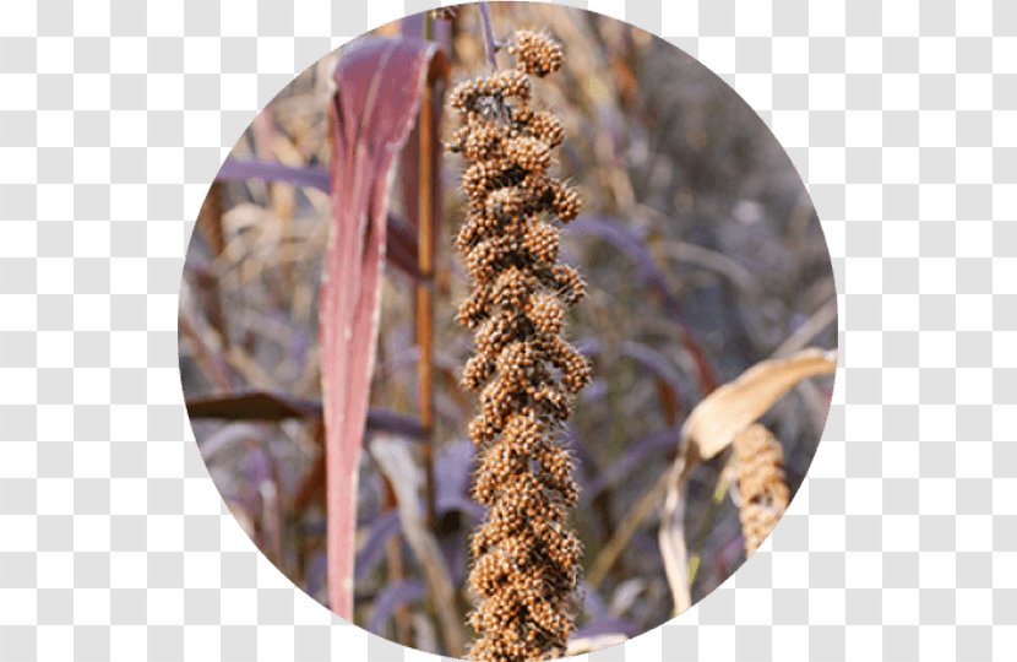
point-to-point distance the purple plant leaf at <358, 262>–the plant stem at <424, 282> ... 5.1 centimetres
